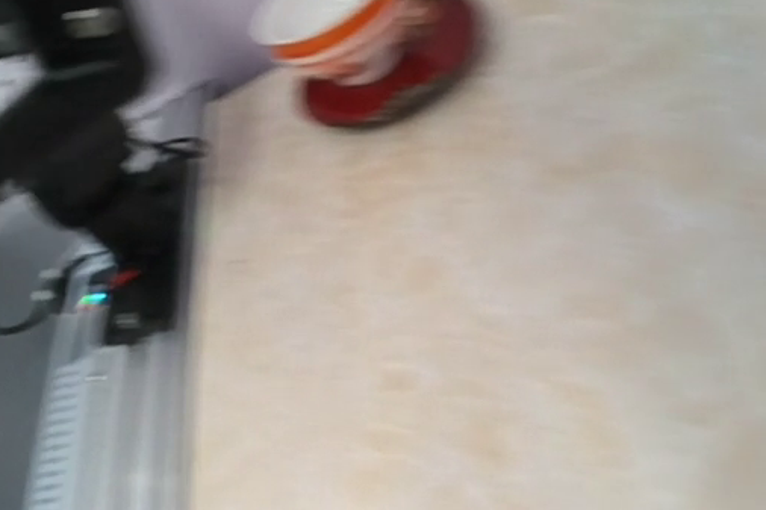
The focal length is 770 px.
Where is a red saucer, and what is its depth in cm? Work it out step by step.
Position in the image: (442, 46)
Edges: (329, 124), (472, 5)
Span in pixels = sqrt((472 - 329)**2 + (124 - 5)**2) = 186 px
Physical span ~ 14.7 cm
Distance = focal length * physical span / span in pixels = 770 * 14.7 / 186 = 60.9 cm
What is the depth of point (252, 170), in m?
0.62
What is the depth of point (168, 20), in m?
0.72
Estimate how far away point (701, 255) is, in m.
0.37
